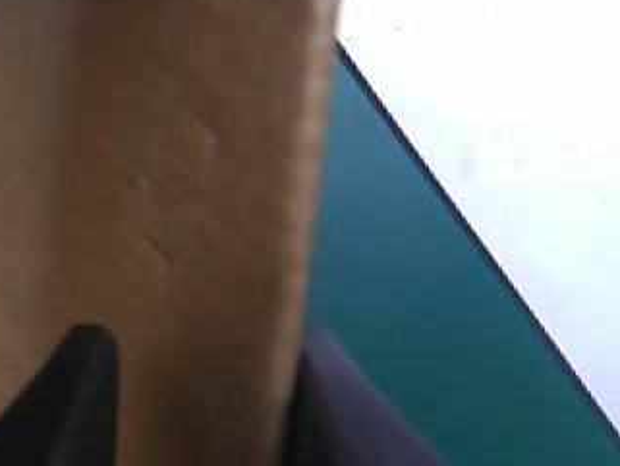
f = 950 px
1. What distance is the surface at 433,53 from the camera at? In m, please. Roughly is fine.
That's 0.31 meters.
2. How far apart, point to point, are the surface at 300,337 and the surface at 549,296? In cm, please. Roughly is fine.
I get 24 centimeters.
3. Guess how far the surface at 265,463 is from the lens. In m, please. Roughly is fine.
0.12 meters.
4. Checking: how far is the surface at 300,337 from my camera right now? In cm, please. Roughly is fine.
Maybe 11 centimeters.
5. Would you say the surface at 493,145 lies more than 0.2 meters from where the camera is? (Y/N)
Y
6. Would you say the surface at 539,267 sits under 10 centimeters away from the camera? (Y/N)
N
